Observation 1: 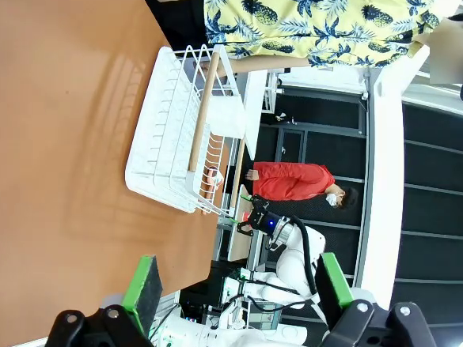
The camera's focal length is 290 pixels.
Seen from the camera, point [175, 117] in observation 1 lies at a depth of 69.6cm.
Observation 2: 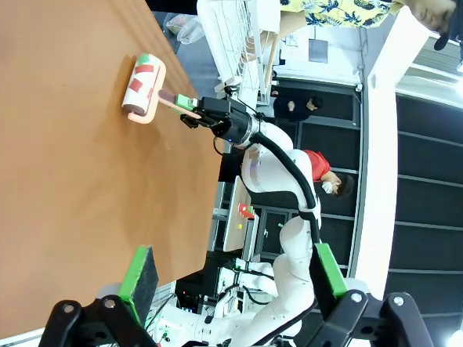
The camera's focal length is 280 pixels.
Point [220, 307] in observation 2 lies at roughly 216.4cm from the camera.
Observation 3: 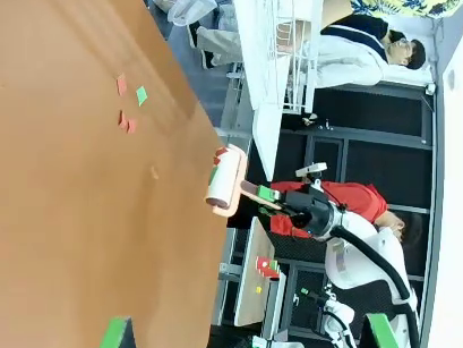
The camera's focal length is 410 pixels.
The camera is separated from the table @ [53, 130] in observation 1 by 32.0cm.
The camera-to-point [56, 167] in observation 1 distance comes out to 33.4cm.
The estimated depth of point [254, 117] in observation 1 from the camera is 163.4cm.
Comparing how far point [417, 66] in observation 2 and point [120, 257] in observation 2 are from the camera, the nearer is point [120, 257] in observation 2.
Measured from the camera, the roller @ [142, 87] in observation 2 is 47.1cm away.
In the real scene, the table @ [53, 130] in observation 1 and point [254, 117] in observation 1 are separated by 138.8cm, point to point.
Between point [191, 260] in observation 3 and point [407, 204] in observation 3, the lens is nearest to point [191, 260] in observation 3.
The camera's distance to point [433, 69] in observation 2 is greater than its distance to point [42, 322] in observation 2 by 287.3cm.
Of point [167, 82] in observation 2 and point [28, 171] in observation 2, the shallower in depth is point [28, 171] in observation 2.
